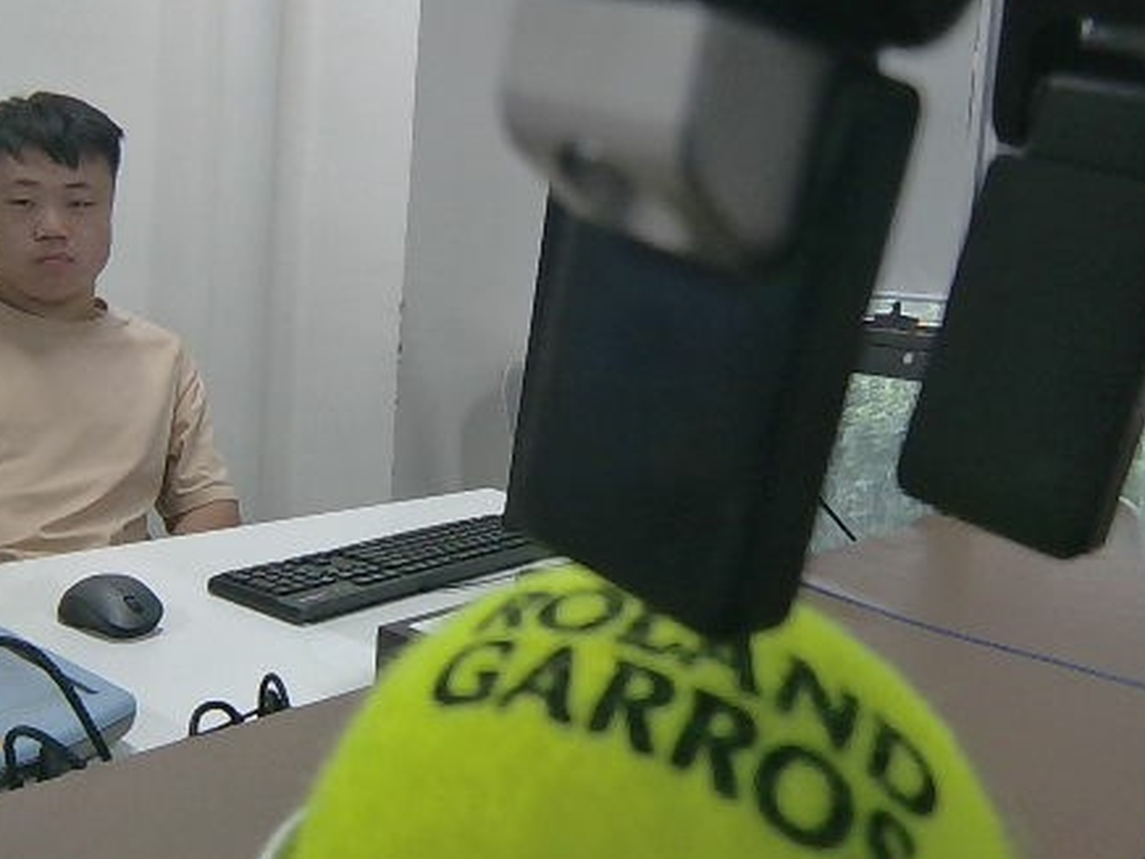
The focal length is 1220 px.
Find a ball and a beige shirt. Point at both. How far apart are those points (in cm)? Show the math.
Ball: pixel (586, 789), depth ≈ 9.9 cm
Beige shirt: pixel (51, 429), depth ≈ 160.3 cm
Offset in the image plane ≈ 66.1 cm
Depth offset = 160.3 − 9.9 = 150.4 cm
Straight-line distance = √(offset in the image plane² + depth offset²) = √(66.1² + 150.4²) = 164.3 cm
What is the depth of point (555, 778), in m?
0.10
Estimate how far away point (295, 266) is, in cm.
253.6
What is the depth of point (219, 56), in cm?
250.8
